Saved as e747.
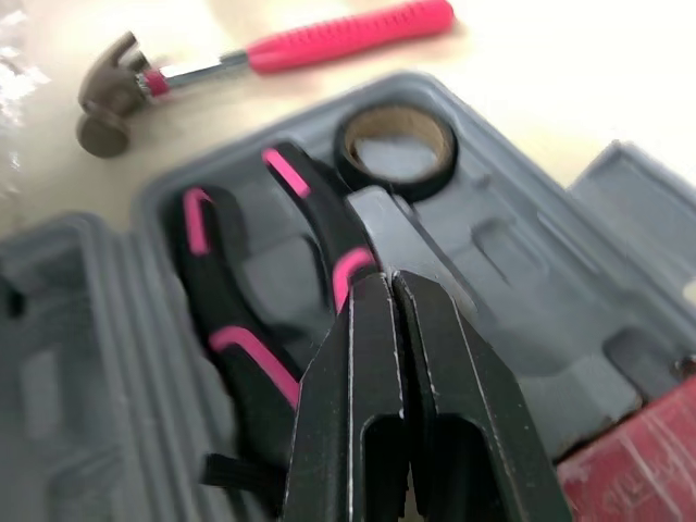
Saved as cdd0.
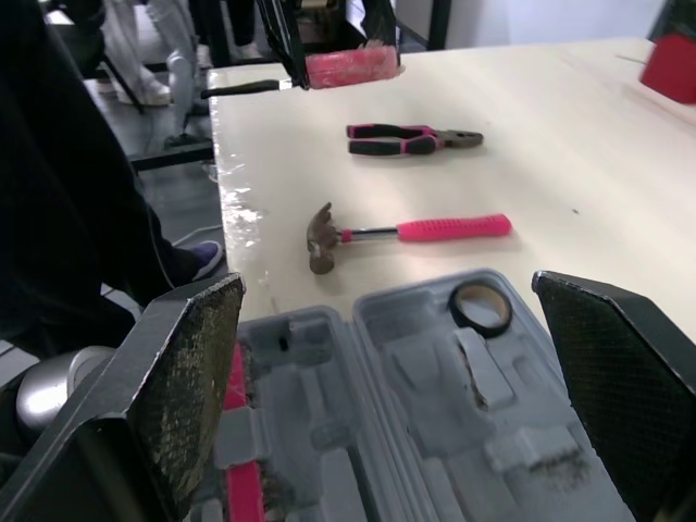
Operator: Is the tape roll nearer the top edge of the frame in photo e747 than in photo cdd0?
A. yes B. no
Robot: A.
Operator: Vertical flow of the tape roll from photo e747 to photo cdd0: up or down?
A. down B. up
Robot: A.
